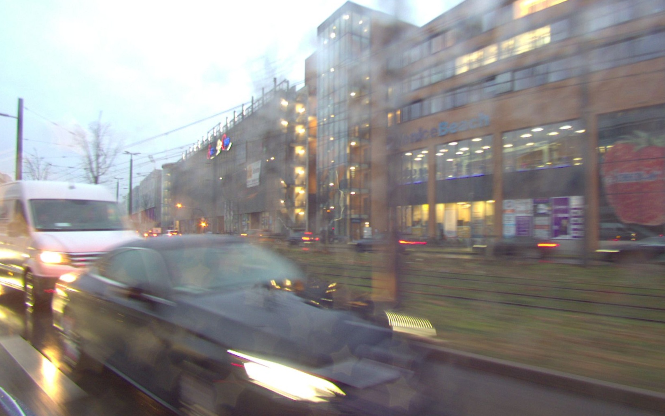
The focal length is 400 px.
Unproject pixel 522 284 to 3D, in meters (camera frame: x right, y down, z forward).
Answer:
(5.65, 2.21, 11.80)

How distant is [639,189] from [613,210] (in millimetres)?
2150

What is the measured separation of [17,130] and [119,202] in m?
23.5

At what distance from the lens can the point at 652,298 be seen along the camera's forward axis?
9.19 meters

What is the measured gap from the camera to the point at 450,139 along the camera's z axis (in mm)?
40784

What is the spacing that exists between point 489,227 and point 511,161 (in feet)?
9.79

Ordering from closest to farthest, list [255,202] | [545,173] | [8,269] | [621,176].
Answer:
[8,269] → [621,176] → [545,173] → [255,202]

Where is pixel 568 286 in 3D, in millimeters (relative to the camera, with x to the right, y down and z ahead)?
(6677, 2159, 11165)

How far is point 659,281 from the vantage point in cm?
1226

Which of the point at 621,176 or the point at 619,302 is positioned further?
the point at 621,176

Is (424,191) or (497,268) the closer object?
(497,268)

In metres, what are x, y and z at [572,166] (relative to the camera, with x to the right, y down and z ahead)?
(19.52, -3.31, 32.15)

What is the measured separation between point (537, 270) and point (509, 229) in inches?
864

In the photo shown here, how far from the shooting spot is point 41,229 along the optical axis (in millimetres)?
7738

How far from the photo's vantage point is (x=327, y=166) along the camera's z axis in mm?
25802

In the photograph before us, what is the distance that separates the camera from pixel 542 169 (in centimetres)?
3391

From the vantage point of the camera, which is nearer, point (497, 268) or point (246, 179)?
point (497, 268)

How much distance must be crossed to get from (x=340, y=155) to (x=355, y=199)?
20.1 feet

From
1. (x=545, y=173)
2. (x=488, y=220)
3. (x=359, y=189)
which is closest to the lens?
(x=488, y=220)

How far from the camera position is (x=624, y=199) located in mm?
29523

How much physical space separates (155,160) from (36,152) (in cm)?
864

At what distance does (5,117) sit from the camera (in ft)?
86.6

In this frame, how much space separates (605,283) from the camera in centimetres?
1204
